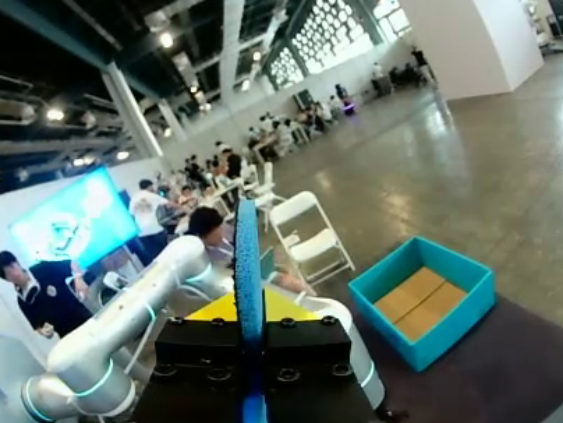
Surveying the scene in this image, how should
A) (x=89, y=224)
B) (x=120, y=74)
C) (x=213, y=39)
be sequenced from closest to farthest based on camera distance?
(x=89, y=224) < (x=120, y=74) < (x=213, y=39)

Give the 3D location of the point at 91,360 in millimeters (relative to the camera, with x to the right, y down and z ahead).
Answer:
(-352, 301, 425)

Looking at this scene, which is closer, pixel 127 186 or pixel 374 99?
pixel 127 186

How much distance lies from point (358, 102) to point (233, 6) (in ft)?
14.43

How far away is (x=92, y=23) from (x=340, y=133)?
6.30 meters

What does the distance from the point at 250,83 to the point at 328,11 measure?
10.432 ft

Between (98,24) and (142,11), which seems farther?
(142,11)

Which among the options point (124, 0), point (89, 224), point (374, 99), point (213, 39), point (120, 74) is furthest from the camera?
point (374, 99)

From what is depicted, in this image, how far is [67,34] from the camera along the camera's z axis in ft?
12.25

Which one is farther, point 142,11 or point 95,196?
point 142,11

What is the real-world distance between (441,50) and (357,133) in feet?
9.04

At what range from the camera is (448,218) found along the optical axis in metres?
2.42

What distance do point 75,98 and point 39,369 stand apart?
587.7cm

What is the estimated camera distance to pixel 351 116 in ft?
25.39

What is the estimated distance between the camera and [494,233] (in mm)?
1868

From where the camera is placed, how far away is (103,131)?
6.66 metres

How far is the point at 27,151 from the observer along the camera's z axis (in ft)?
14.90

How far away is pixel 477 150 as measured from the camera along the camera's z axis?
3.10 metres

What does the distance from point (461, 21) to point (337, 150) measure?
3861mm

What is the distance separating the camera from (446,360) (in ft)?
2.02

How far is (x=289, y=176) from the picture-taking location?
6.23 meters

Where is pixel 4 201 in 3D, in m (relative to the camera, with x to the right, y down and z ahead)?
(-3.495, -0.005, 2.497)

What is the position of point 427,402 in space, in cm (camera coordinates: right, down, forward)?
(36.3, 47.4, 54.2)
